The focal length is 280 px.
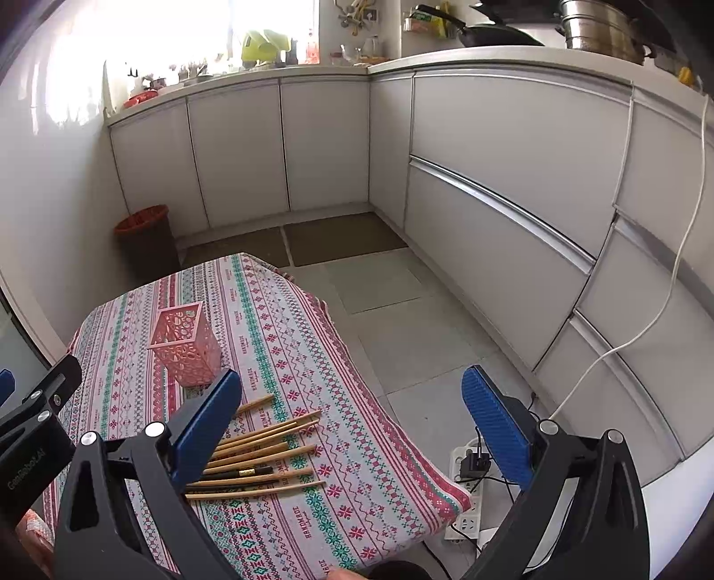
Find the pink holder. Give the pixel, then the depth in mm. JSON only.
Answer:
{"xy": [185, 346], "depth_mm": 303}

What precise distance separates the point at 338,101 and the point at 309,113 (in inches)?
5.70

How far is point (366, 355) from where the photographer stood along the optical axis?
736 mm

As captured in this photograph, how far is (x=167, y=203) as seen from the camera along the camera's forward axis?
1.02 m

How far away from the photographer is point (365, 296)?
0.93 metres

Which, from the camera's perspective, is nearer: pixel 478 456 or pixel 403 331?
pixel 478 456

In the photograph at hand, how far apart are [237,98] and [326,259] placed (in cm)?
81.6

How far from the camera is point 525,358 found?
0.59 metres

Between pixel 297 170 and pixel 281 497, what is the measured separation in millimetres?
1237

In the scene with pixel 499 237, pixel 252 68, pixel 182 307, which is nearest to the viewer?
pixel 182 307

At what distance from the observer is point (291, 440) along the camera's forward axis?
30.3 centimetres

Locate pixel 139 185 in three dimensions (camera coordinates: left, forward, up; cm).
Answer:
(97.4, 90.7, 50.0)

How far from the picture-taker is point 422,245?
3.239 ft

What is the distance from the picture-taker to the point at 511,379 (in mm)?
644

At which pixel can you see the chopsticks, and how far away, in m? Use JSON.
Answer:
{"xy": [291, 453], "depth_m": 0.287}

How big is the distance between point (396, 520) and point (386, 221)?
1254mm

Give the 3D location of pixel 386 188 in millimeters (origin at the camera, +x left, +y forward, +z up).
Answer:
(-152, 1158, 474)

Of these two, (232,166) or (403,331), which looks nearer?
(403,331)

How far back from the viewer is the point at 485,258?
0.68 m

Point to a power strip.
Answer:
[468,524]
